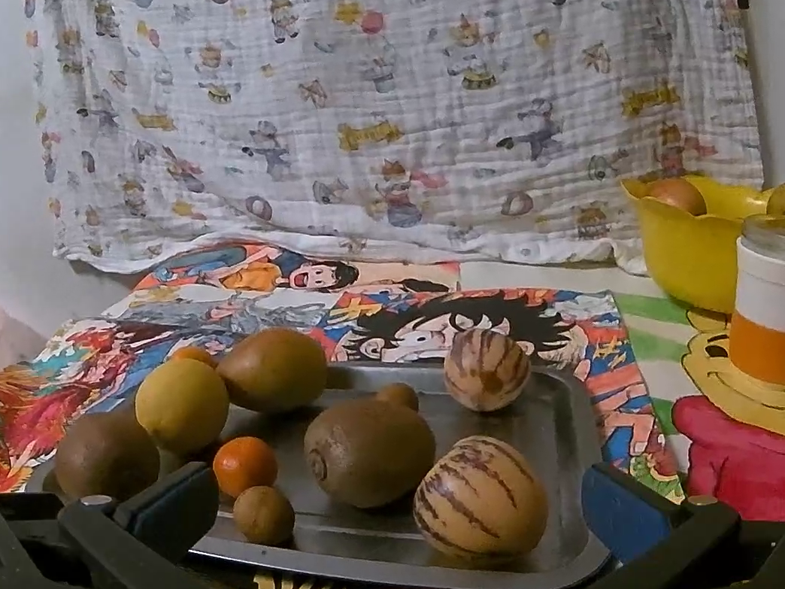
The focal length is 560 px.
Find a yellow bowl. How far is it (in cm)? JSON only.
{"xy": [687, 253], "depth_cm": 42.7}
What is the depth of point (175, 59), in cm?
63.5
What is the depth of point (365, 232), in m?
0.649
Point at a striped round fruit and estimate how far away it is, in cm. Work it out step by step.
Position in the image: (483, 504)
Endpoints: (439, 550), (527, 463)
Span in the image = sqrt((527 - 439)^2 + (550 - 463)^2) = 124 px
Physical span ≈ 4.9 cm
Distance = focal length * physical span / span in the image = 560 * 4.9 / 124 = 22.1 cm
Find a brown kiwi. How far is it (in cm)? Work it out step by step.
Position in the image: (370, 450)
Endpoints: (315, 477), (425, 422)
Span in the image = sqrt((425 - 315)^2 + (477 - 422)^2) = 123 px
Physical span ≈ 6.0 cm
Distance = focal length * physical span / span in the image = 560 * 6.0 / 123 = 27.3 cm
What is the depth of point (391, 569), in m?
0.209
